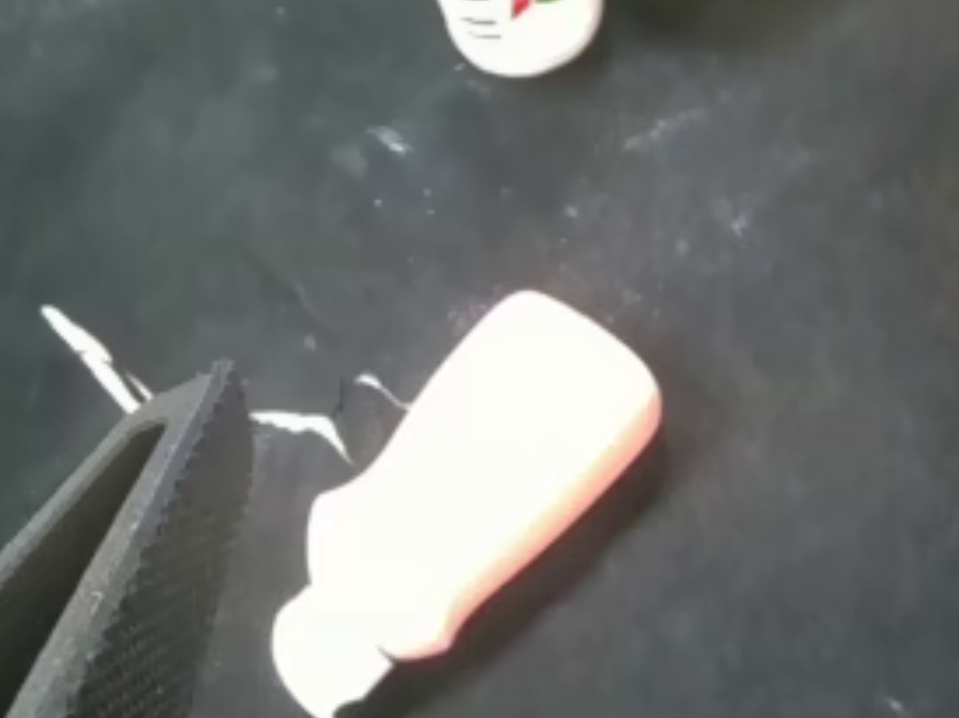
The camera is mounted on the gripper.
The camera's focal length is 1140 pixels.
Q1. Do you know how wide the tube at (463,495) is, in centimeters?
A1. I'd estimate 4.6 centimeters.

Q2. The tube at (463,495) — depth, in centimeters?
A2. The tube at (463,495) sits about 27.7 centimeters away.

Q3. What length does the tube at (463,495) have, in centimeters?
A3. Roughly 11.6 centimeters at its longest.

